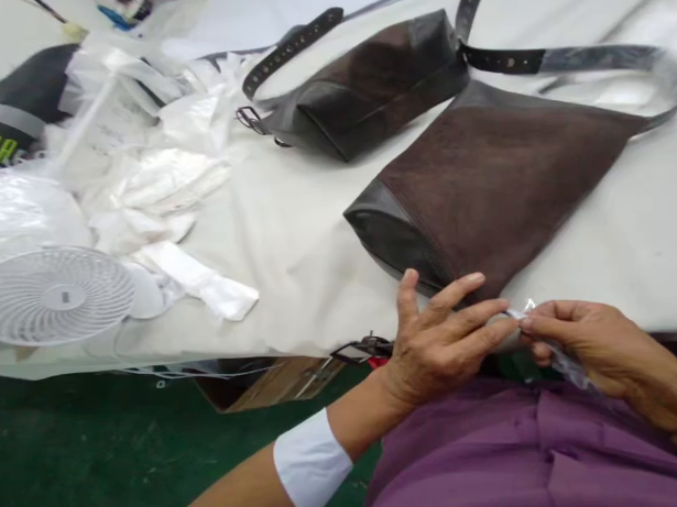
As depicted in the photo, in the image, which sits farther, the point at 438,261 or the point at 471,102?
the point at 471,102

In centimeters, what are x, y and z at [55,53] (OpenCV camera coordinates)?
(-65.5, -62.5, 95.6)

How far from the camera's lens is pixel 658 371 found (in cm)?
19.4

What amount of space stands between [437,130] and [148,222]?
560mm

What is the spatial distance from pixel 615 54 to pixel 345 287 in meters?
0.511

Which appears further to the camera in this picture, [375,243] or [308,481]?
[375,243]

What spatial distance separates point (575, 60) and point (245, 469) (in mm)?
680

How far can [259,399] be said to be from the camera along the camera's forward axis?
988 mm

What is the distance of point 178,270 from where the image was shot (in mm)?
620

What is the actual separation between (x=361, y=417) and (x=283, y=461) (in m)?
0.073

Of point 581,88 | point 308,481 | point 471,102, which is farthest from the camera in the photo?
point 581,88

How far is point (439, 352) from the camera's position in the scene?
0.799 feet

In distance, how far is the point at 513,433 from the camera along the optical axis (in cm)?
22.8

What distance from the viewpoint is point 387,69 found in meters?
0.474

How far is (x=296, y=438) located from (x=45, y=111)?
1.093 m

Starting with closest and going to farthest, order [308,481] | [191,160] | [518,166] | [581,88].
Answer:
[308,481] → [518,166] → [581,88] → [191,160]

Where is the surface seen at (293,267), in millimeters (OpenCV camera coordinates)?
(-61, 27, 517)

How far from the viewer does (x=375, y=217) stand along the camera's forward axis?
0.333m

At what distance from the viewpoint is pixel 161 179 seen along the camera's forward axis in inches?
29.22

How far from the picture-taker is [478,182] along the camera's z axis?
31.1 cm

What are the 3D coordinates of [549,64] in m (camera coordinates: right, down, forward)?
(0.277, -0.328, 0.424)

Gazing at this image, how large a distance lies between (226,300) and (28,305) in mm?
224
